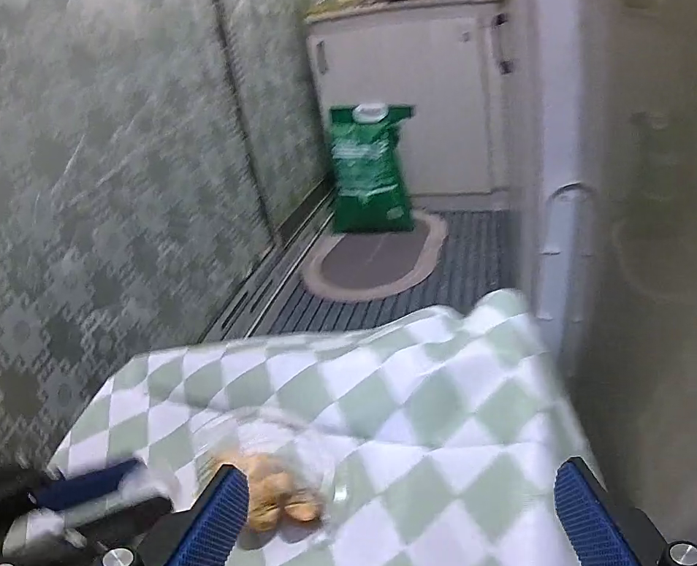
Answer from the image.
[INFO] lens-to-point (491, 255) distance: 121.0cm
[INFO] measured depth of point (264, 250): 115.1cm
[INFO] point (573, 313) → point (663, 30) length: 47.4cm
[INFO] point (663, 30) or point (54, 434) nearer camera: Point (663, 30)
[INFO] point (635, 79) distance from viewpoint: 24.6cm
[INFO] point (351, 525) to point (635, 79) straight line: 33.0cm
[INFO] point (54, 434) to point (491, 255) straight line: 111.3cm
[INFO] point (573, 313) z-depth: 58.3cm
